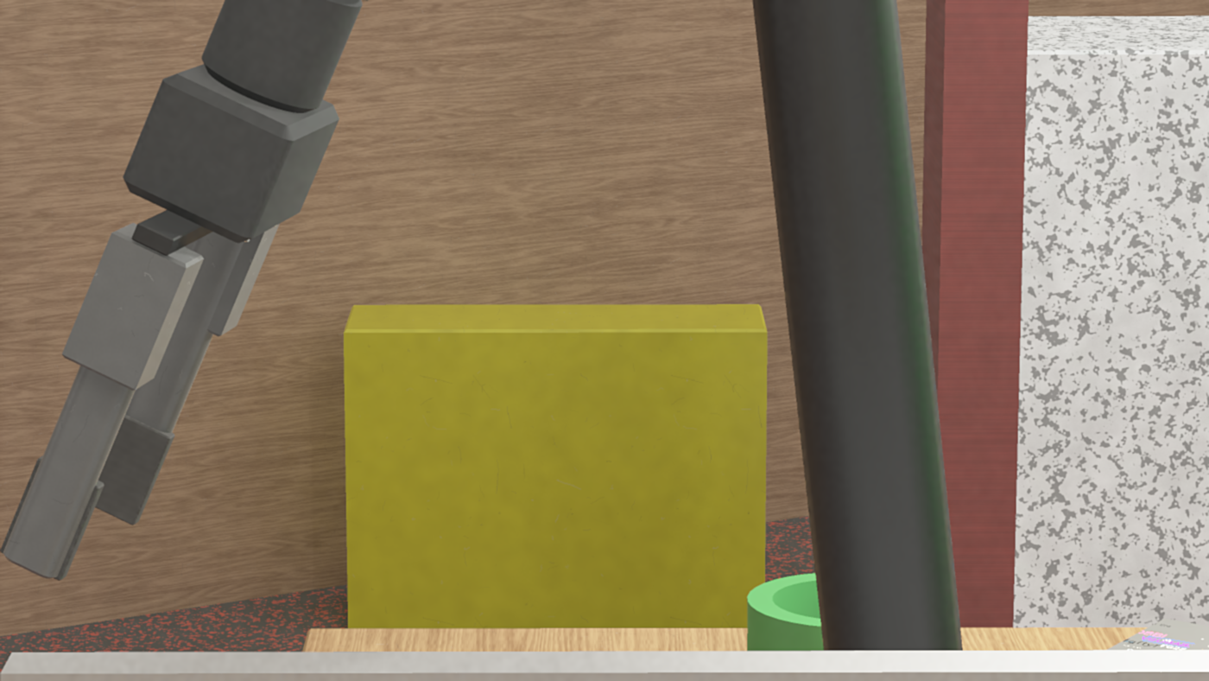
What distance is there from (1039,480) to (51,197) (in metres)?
1.60

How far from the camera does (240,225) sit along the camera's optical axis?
1.11 m

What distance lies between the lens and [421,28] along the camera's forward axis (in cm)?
515.6

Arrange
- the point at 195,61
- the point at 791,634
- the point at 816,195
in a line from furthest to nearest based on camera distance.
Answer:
the point at 195,61
the point at 791,634
the point at 816,195

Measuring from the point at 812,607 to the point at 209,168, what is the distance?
768 millimetres

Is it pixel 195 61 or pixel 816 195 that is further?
pixel 195 61

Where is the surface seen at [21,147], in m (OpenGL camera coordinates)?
(-0.810, 0.268, -4.882)

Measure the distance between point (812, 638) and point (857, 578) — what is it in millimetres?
617

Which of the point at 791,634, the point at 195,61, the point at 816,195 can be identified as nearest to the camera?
the point at 816,195

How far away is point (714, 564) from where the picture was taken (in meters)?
5.00

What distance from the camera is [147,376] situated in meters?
1.11

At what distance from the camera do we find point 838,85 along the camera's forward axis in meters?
1.09

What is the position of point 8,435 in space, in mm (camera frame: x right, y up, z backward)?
(-839, -134, -4950)

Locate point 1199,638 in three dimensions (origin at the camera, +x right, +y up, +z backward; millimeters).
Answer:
(307, -154, -1818)

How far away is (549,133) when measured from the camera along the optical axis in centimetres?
529.3

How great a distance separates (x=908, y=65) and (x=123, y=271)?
456.1cm

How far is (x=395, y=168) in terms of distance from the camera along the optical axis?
5176mm

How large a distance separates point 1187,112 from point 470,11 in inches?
60.52

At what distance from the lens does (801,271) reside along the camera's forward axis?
43.75 inches

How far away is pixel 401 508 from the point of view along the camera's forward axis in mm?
4977

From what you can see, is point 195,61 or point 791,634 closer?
point 791,634

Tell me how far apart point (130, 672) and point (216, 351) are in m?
4.14
